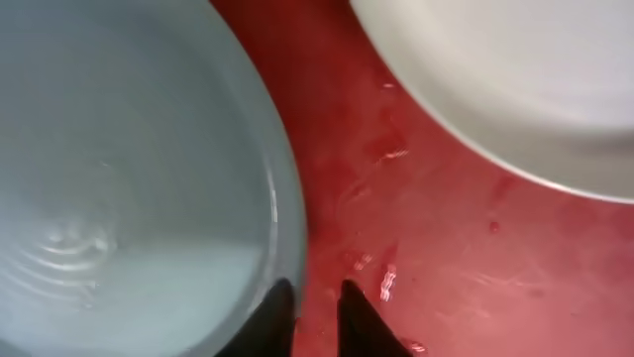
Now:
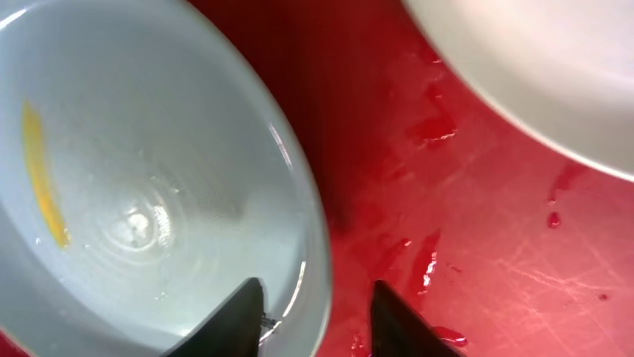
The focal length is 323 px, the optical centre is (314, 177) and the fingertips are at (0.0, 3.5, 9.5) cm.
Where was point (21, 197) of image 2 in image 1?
out of view
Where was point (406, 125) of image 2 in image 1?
[363, 144]
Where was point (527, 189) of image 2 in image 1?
[470, 201]
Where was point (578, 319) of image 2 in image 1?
[517, 315]
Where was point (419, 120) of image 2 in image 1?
[374, 140]
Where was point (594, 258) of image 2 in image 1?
[527, 258]
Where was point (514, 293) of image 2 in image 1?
[463, 296]
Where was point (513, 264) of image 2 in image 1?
[461, 270]
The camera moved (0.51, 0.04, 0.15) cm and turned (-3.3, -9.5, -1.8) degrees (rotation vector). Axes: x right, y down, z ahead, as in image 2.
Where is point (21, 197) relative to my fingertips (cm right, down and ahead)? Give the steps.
Match in image 1: out of view, so can't triangulate
Estimated depth ≈ 13.0 cm
Right of the camera ≈ -12.0 cm
Down from the camera ≈ 0.8 cm
Offset = (right, down, depth) − fingertips = (-12.0, 0.8, 13.0) − (0.0, 3.5, 9.5) = (-12.0, -2.7, 3.5) cm
Would the fingertips close on that exact spot? no
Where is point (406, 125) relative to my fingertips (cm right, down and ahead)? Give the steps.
Match in image 1: (363, 144)
Lens distortion: small
Without the rotation = (363, 144) rotated by (3.3, 9.5, 1.8) degrees = (422, 126)
Parallax in x = 422 − 406 = 16 px
Pixels from centre = 422 − 314 = 108 px
Depth = (focal length × move right − pixels from centre × move ahead) / parallax = (323 × 0.51 − 108 × 0.15) / 16 = (164.73 − 16.2) / 16 = 148.53 / 16 = 9.3 cm
Right of the camera = (x − centre x) × depth / focal length = (406 − 314) × 9.3 / 323 = 2.6 cm
Down from the camera = (y − centre y) × depth / focal length = (125 − 177) × 9.3 / 323 = -1.5 cm
Offset = (right, down, depth) − fingertips = (2.6, -1.5, 9.3) − (0.0, 3.5, 9.5) = (2.6, -5.0, -0.2) cm
Would the fingertips close on that exact spot? no
